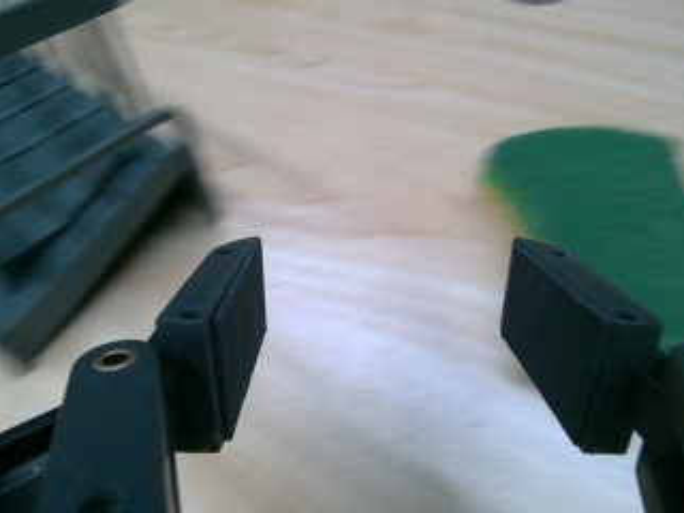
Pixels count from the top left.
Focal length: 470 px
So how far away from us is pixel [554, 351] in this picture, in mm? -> Pixel [554, 351] sits about 85 mm away.
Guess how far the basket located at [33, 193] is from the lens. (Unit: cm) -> Roughly 14.7 cm from the viewpoint.
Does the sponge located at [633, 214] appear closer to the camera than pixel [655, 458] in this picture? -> no
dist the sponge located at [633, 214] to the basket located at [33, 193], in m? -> roughly 0.200 m
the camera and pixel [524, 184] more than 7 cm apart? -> yes
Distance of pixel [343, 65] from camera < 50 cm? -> yes
